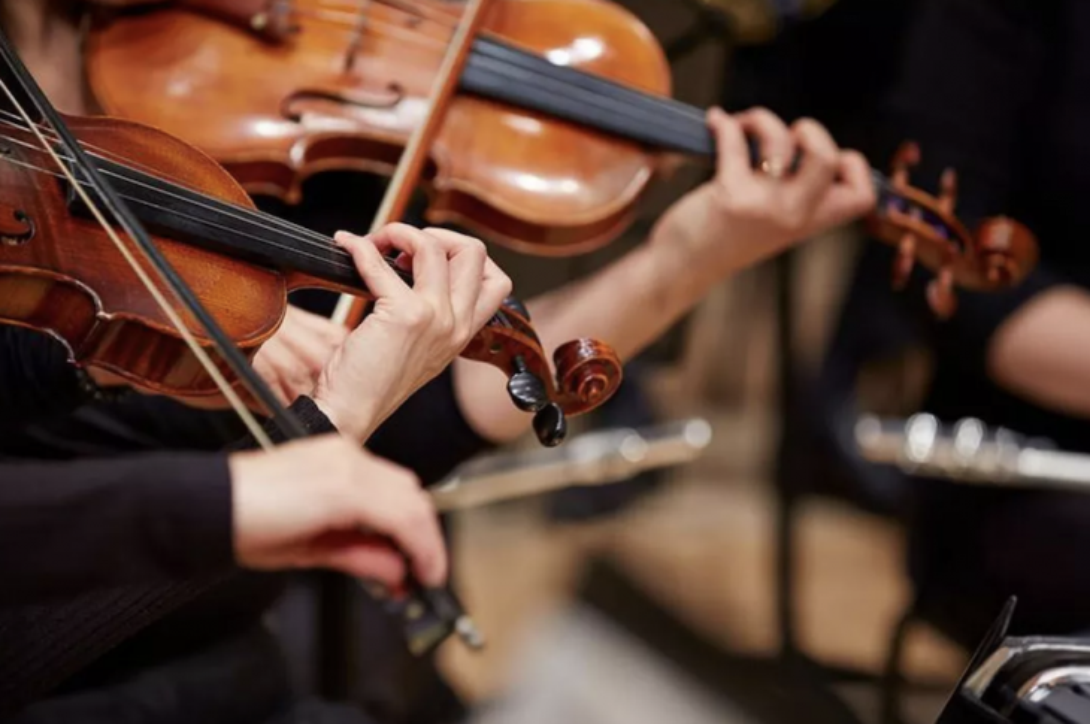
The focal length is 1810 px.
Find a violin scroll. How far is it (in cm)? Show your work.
Pixel: (945, 238)
Edges: (875, 179), (1016, 284)
Apparent size = sqrt((1016 - 875)^2 + (284 - 179)^2) = 176 px
True size ≈ 10.2 cm
Distance from the camera = focal length * true size / apparent size = 1810 * 10.2 / 176 = 104.9 cm
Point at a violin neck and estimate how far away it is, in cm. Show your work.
Pixel: (595, 103)
Edges: (466, 64), (890, 193)
Apparent size = sqrt((890 - 466)^2 + (193 - 64)^2) = 443 px
True size ≈ 24.1 cm
Distance from the camera = focal length * true size / apparent size = 1810 * 24.1 / 443 = 98.5 cm
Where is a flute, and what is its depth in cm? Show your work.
Pixel: (572, 463)
Edges: (432, 493), (709, 433)
Apparent size = sqrt((709 - 432)^2 + (493 - 433)^2) = 283 px
True size ≈ 24.3 cm
Distance from the camera = focal length * true size / apparent size = 1810 * 24.3 / 283 = 155.4 cm
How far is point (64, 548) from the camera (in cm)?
64.1
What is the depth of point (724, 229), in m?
0.996
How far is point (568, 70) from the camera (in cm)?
98.9
